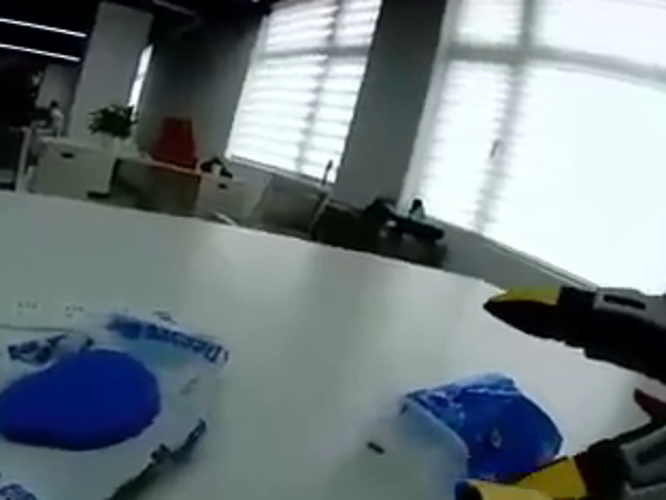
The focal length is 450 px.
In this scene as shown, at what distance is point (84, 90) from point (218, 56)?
1816mm

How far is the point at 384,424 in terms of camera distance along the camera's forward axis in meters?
0.35

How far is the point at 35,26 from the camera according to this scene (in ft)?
13.79

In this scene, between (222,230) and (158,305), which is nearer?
(158,305)

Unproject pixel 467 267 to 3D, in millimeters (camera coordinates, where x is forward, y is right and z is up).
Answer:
(2465, 762, -85)

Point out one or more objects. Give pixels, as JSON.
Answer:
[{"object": "clear bag", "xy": [64, 411]}]

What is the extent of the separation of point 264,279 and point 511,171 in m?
2.09

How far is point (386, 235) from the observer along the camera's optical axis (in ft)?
8.02

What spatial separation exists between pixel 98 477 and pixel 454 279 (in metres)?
1.45

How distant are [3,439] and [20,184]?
2.76 meters

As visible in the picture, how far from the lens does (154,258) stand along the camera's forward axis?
1.951 feet

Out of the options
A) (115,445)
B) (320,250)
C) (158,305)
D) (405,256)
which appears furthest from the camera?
(405,256)

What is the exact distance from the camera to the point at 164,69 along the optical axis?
5662 mm

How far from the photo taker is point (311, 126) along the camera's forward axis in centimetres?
381.1

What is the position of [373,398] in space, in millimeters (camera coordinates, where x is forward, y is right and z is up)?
(387, 40, -131)

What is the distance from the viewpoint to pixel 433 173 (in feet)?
9.23

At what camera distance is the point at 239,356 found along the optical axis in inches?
15.08

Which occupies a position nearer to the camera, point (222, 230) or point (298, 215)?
point (222, 230)
